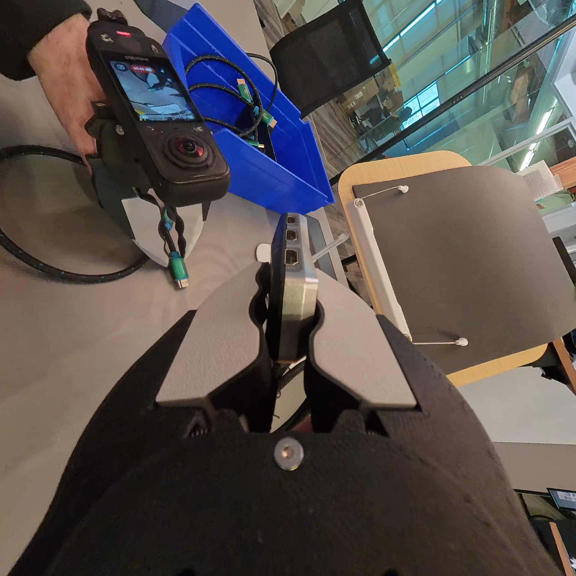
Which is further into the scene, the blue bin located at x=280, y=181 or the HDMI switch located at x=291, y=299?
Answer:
The blue bin is the more distant one.
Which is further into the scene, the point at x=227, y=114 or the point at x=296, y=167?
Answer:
The point at x=296, y=167 is the more distant one.
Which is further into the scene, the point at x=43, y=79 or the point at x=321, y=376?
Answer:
The point at x=43, y=79 is the more distant one.
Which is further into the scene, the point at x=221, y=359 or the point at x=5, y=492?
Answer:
The point at x=5, y=492 is the more distant one.
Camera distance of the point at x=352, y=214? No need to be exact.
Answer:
Its depth is about 13 inches.
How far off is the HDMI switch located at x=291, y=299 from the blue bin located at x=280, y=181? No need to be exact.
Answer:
I'd say 14 inches.
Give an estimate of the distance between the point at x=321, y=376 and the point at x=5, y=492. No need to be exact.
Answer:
Roughly 9 inches.
